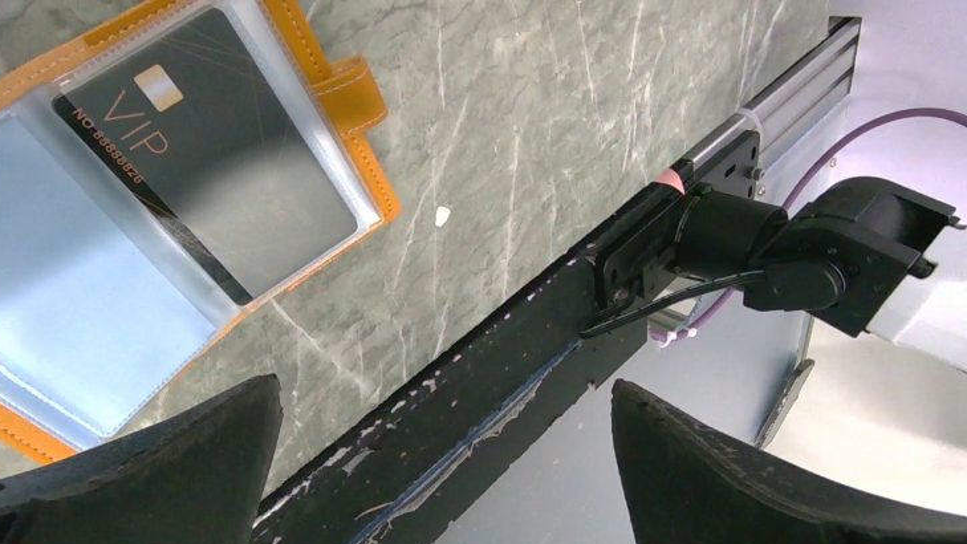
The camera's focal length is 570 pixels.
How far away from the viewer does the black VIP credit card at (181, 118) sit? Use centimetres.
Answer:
roughly 17.2cm
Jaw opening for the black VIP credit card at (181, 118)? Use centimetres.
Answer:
roughly 5.4cm
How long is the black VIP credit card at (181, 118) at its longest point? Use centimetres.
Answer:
roughly 8.6cm
